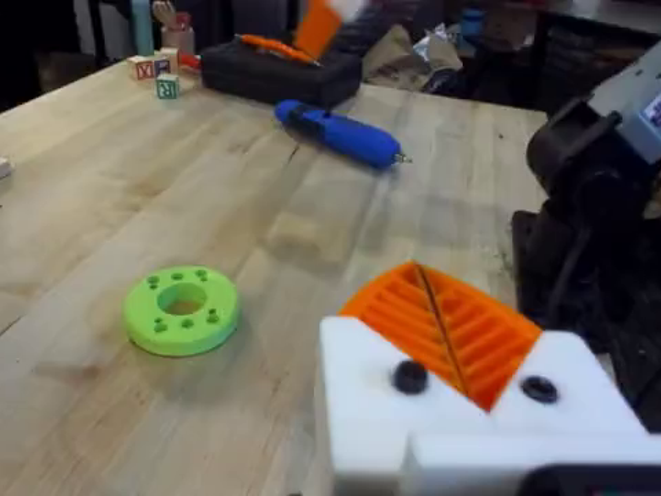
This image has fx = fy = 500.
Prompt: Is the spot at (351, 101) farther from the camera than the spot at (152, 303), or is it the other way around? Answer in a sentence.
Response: The spot at (351, 101) is deeper.

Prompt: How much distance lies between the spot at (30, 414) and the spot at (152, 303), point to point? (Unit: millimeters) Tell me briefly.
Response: Straight line: 109 mm.

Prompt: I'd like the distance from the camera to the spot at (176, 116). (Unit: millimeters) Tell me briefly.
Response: Approximately 738 mm.

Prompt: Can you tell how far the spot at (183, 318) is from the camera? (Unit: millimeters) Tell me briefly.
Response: Looks like 369 mm.

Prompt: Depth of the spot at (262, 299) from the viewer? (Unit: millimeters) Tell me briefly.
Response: 426 mm, roughly.

